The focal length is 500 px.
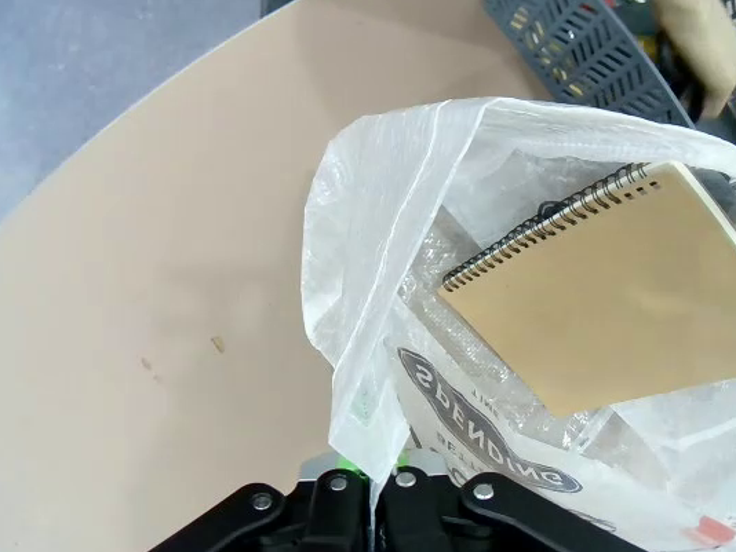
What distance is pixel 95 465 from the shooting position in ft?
1.129

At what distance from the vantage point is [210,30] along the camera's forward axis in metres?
1.239

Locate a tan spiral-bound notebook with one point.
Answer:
(623, 291)

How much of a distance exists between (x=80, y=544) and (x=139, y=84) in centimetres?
123.6

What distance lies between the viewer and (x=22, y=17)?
1.206m

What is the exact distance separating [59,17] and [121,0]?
0.228m

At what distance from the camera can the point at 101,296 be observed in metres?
0.346

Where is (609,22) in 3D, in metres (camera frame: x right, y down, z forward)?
(0.138, -0.148, 0.240)

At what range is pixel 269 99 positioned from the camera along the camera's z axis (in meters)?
0.354

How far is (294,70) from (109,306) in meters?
0.226

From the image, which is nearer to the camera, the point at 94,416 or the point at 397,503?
the point at 397,503

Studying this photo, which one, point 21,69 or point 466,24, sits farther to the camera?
point 21,69

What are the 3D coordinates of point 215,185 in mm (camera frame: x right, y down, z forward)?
(-112, -67, 352)

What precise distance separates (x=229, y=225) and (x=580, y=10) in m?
0.278

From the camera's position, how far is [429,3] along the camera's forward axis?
36.1 centimetres

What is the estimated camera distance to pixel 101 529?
1.126 feet

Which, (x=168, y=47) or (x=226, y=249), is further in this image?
(x=168, y=47)

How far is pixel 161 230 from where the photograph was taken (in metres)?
0.349
